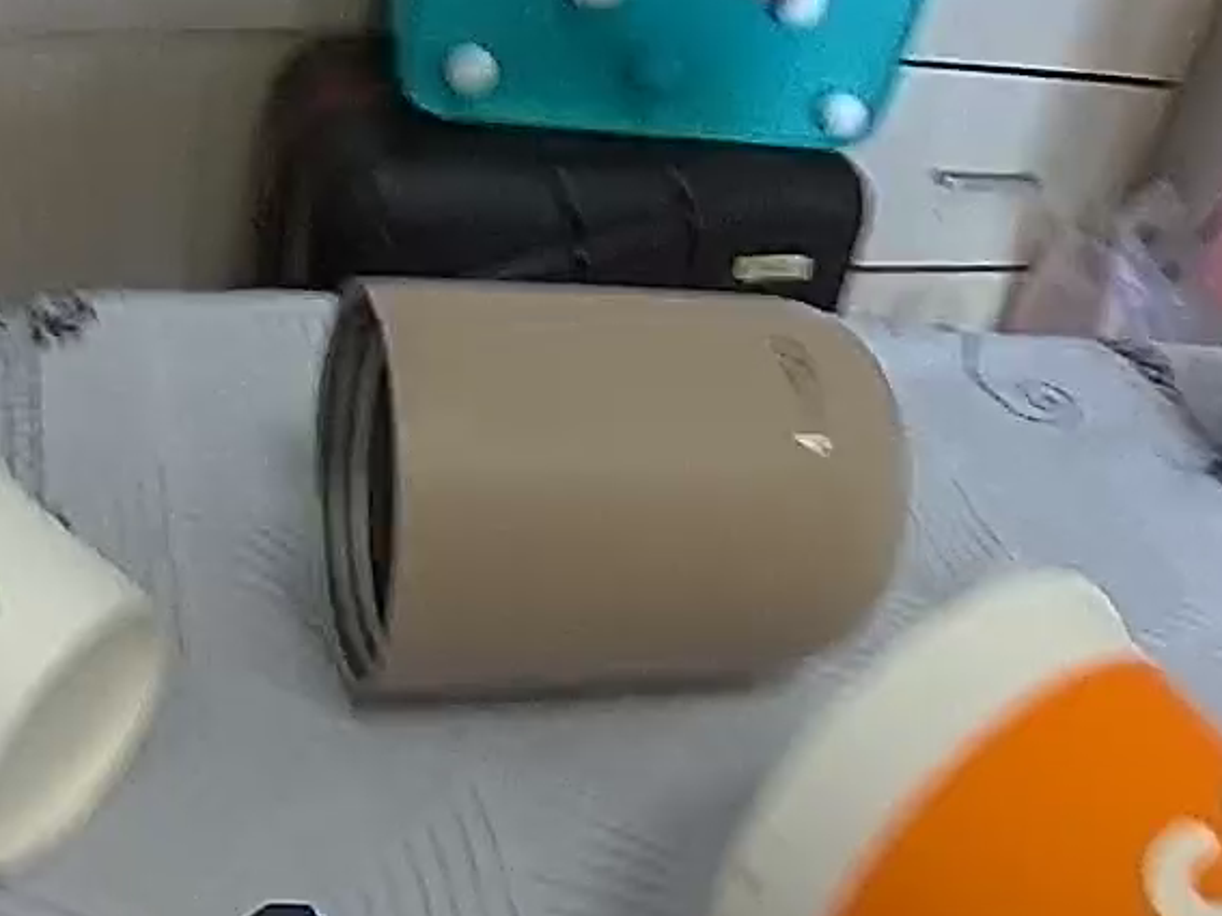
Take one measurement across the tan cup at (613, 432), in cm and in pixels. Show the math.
Physical size ≈ 7.7 cm
Endpoints: (613, 289), (613, 695)
Size in the image = 695 − 289 = 406 px
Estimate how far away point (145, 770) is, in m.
0.269
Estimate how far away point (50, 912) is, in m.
0.240
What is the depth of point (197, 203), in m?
0.975
